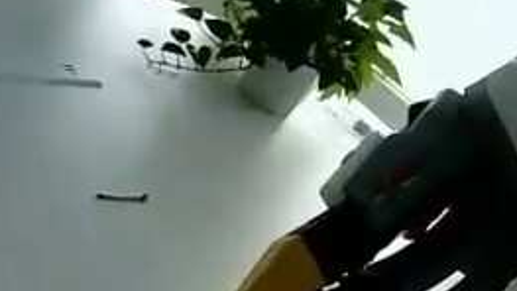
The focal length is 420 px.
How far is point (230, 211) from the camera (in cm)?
45.7
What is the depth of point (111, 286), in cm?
28.4
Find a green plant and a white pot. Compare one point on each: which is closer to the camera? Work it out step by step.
Green plant: at (321, 20), depth ≈ 72.5 cm
White pot: at (278, 89), depth ≈ 80.6 cm
Depths: 72.5 < 80.6
Closer to the camera: green plant
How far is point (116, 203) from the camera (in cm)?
36.0
